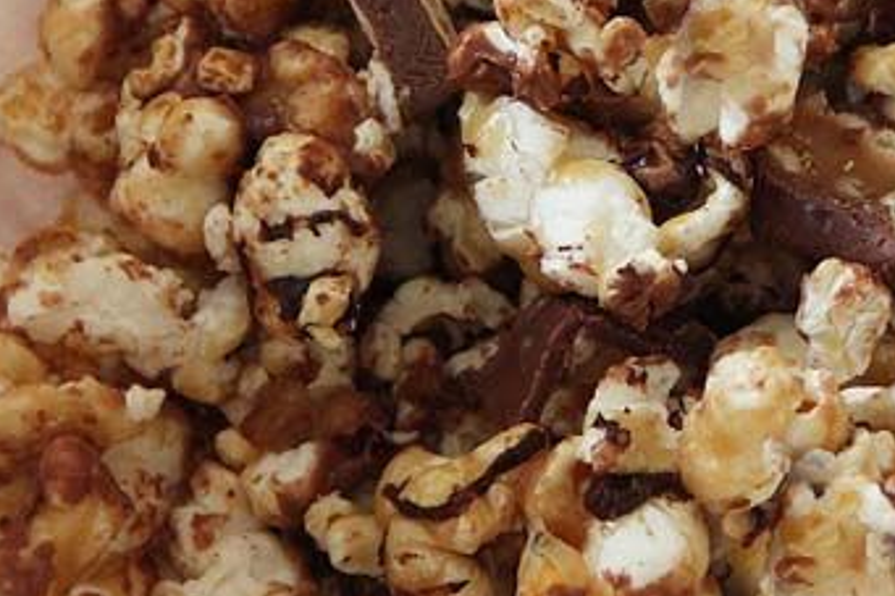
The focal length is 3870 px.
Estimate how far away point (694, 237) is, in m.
0.415
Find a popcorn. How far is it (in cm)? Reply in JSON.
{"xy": [586, 211], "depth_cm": 41.4}
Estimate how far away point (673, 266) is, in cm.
41.1
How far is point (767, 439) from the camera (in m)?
0.397
